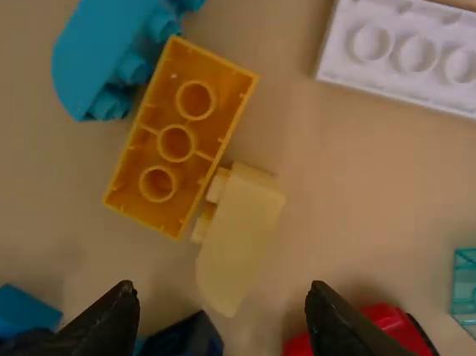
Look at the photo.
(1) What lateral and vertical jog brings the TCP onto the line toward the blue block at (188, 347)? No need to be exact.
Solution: Move 12 mm to the left and 43 mm down.
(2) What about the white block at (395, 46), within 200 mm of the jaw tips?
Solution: Yep
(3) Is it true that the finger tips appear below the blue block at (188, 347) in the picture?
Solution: Nope.
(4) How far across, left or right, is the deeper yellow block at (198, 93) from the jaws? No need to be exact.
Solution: Around 8 mm to the left.
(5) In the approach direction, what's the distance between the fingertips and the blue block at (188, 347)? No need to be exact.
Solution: It's 17 mm.
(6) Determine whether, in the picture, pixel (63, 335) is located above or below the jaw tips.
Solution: Pixel (63, 335) appears below the jaw tips in the picture.
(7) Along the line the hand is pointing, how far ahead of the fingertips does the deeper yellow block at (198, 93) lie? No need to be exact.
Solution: Something like 45 mm.
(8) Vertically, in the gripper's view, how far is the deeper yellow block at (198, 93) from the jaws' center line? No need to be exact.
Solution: 50 mm up.
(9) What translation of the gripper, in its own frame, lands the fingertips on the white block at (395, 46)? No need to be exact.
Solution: The hand-frame displacement from the fingertips to the white block at (395, 46) is 62 mm to the right, 65 mm up and 53 mm forward.
